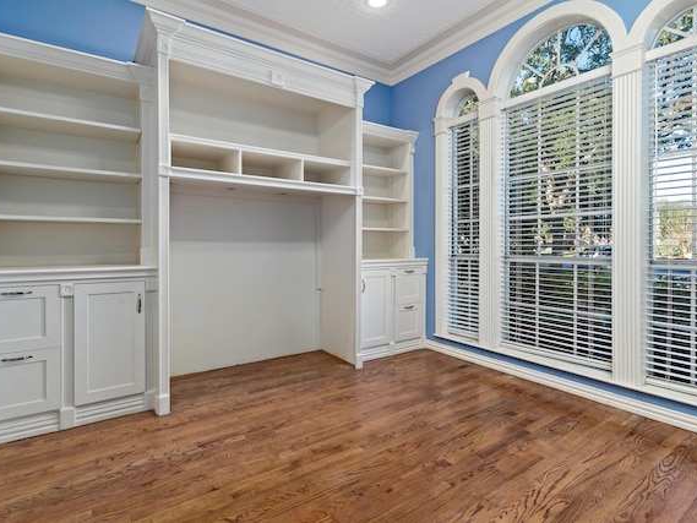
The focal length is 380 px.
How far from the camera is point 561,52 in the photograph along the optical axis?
3217 millimetres

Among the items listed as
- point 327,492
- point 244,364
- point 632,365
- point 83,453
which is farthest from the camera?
point 244,364

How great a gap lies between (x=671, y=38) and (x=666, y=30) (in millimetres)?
70

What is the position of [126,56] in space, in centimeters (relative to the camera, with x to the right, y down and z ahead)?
(-182, -169, 323)

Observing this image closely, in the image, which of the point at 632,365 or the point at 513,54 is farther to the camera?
the point at 513,54

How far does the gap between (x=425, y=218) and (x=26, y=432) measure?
3.81m

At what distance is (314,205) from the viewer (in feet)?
13.7

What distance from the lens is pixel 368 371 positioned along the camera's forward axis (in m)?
3.60

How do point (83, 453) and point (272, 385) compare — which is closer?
point (83, 453)

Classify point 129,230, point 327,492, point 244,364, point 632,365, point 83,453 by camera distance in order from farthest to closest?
point 244,364 → point 129,230 → point 632,365 → point 83,453 → point 327,492

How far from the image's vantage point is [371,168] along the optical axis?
421 centimetres

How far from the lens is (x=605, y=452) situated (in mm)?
2165

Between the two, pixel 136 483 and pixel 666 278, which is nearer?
pixel 136 483

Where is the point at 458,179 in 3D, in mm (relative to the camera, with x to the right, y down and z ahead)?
(1197, -889, 4116)

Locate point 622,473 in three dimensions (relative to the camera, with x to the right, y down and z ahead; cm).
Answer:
(144, 111, 197)

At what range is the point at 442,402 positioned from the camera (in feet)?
9.43

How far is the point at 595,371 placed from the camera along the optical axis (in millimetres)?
2906

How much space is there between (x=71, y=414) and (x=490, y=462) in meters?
2.63

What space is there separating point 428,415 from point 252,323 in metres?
1.97

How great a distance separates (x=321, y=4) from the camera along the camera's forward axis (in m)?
3.47

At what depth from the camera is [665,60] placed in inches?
100

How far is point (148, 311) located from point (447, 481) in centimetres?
227

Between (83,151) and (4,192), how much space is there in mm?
579
